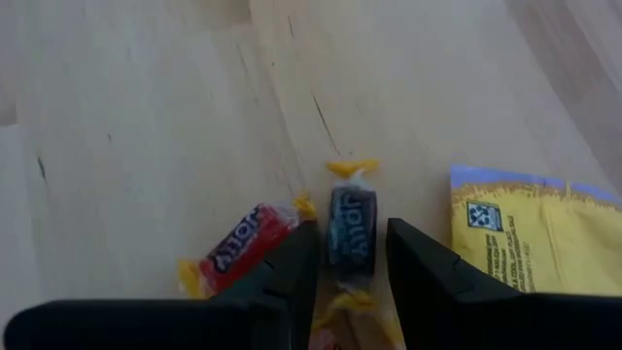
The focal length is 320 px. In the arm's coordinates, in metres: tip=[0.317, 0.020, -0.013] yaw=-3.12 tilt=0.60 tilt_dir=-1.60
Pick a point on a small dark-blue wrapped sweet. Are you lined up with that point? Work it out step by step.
Small dark-blue wrapped sweet: at (352, 231)
Spot straight below the gripper: (344, 230)
Gap right in the image ≈ 0.002 m
Gap up in the image ≈ -0.001 m
Image right, in the arm's axes = (cos(yaw), sin(yaw)) = (cos(-3.12), sin(-3.12)) = (-1.000, -0.022)
Image up, in the arm's axes = (-sin(yaw), cos(yaw)) = (0.022, -1.000)
Move = gap right * image right + gap up * image up = 0.002 * (-1.000, -0.022) + (-0.001) * (0.022, -1.000) = (-0.002, 0.001) m
Goal = tip + move = (0.317, 0.020) + (-0.002, 0.001) = (0.315, 0.021) m
Distance to move = sqrt((-0.002)^2 + 0.001^2) = 0.002 m
Lined up (within 0.02 m)? 0.002 < 0.02, so yes
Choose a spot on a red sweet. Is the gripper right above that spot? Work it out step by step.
Red sweet: at (238, 250)
Spot straight below the gripper: (344, 230)
Gap right in the image ≈ -0.033 m
Gap up in the image ≈ -0.007 m
Image right, in the arm's axes = (cos(yaw), sin(yaw)) = (cos(-3.12), sin(-3.12)) = (-1.000, -0.022)
Image up, in the arm's axes = (-sin(yaw), cos(yaw)) = (0.022, -1.000)
Move = gap right * image right + gap up * image up = -0.033 * (-1.000, -0.022) + (-0.007) * (0.022, -1.000) = (0.033, 0.008) m
Goal = tip + move = (0.317, 0.020) + (0.033, 0.008) = (0.350, 0.028) m
Distance to move = sqrt(0.033^2 + 0.008^2) = 0.034 m
Lined up (within 0.02 m)? 0.034 >= 0.02, so no
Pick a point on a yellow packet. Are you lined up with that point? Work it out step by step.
Yellow packet: at (530, 233)
Spot straight below the gripper: (344, 230)
Gap right in the image ≈ 0.060 m
Gap up in the image ≈ -0.001 m
Image right, in the arm's axes = (cos(yaw), sin(yaw)) = (cos(-3.12), sin(-3.12)) = (-1.000, -0.022)
Image up, in the arm's axes = (-sin(yaw), cos(yaw)) = (0.022, -1.000)
Move = gap right * image right + gap up * image up = 0.060 * (-1.000, -0.022) + (-0.001) * (0.022, -1.000) = (-0.060, 0.000) m
Goal = tip + move = (0.317, 0.020) + (-0.060, 0.000) = (0.257, 0.020) m
Distance to move = sqrt((-0.060)^2 + 0.000^2) = 0.060 m
Lined up (within 0.02 m)? 0.060 >= 0.02, so no
